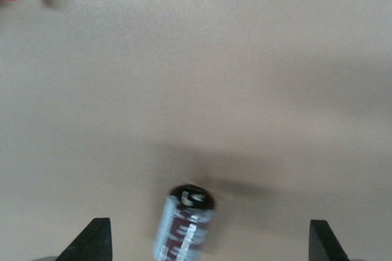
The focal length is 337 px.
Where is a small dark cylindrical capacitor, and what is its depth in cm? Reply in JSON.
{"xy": [184, 229], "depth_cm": 20.2}
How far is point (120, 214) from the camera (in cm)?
24.3
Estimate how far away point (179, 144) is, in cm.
22.0
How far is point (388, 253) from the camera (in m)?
0.218
